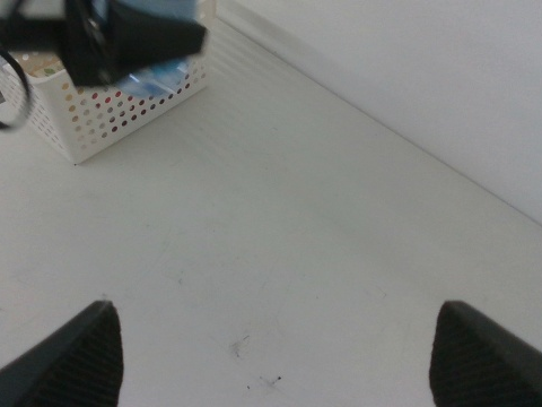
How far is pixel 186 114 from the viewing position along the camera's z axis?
710 mm

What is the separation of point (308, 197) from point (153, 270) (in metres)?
0.209

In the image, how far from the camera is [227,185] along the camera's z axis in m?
0.638

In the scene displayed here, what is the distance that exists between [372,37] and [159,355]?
467 millimetres

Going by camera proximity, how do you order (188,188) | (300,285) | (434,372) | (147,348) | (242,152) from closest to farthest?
(434,372) → (147,348) → (300,285) → (188,188) → (242,152)

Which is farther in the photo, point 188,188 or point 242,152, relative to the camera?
point 242,152

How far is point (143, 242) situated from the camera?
581mm

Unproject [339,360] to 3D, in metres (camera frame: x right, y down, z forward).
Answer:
(0.068, 0.157, 0.517)

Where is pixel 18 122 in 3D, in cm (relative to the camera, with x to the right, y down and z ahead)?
(-34.0, -10.9, 67.8)

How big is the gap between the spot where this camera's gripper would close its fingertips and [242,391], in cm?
39.9

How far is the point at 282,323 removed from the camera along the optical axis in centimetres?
53.2

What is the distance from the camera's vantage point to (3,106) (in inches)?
27.44

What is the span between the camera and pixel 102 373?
4.10 inches

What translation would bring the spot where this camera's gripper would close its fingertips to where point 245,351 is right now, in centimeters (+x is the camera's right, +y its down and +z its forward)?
(-2.7, 11.6, 39.4)

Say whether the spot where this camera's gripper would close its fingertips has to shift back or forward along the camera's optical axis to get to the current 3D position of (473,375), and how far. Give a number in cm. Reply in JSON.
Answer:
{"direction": "back", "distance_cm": 1.9}

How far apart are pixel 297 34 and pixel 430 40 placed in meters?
0.221

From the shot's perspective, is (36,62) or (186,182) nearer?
(186,182)

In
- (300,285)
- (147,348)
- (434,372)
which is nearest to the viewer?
(434,372)

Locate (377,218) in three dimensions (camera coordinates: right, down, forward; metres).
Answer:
(0.129, 0.018, 0.623)

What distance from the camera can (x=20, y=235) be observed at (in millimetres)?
577

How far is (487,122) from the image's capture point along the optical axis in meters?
0.621

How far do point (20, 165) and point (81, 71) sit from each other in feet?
1.339

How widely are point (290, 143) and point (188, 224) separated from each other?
0.612 ft

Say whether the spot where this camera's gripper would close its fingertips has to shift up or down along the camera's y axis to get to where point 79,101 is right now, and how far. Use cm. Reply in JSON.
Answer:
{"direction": "up", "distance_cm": 14.8}

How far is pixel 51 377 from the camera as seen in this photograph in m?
0.082

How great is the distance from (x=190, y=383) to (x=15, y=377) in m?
0.435
